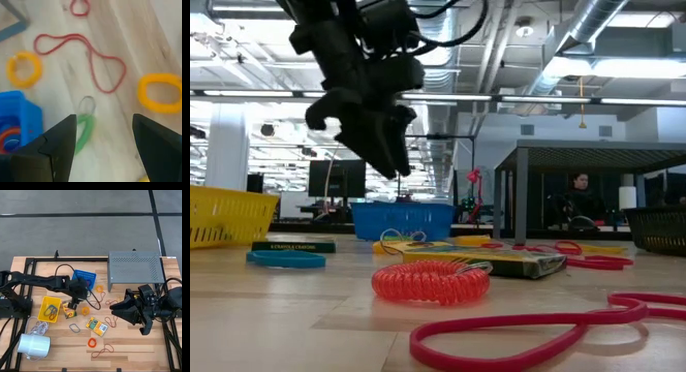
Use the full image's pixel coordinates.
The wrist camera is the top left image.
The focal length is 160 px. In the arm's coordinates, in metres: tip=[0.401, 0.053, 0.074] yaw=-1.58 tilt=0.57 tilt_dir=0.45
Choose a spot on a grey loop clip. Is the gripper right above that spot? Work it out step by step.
Grey loop clip: pixel (87, 105)
Where the gripper would land: (120, 119)
Error right in the picture: about -0.039 m
Error up in the picture: about 0.017 m
Picture right, in the arm's axes = (cos(yaw), sin(yaw)) = (cos(-1.58), sin(-1.58)) = (-0.009, -1.000)
Picture up, in the arm's axes = (-sin(yaw), cos(yaw)) = (1.000, -0.009)
Move = error right * picture right + error up * picture up = -0.039 * (-0.009, -1.000) + 0.017 * (1.000, -0.009) = (0.017, 0.039) m
New position = tip + move = (0.401, 0.053) + (0.017, 0.039) = (0.418, 0.092) m
Distance to move = sqrt(0.017^2 + 0.039^2) = 0.043 m
Lined up (within 0.02 m)? 0.043 >= 0.02, so no
